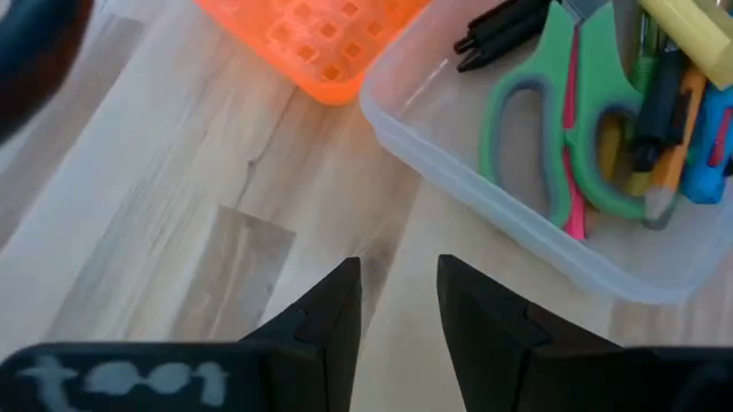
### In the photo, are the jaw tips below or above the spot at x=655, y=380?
above

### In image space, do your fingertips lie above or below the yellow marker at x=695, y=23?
below

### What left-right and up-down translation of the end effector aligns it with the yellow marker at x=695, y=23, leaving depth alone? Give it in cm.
10.5 to the right, 7.3 up

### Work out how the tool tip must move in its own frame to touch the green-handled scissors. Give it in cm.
8.0 to the right, 4.9 up, 4.9 forward

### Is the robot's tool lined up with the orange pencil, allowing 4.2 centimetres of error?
no

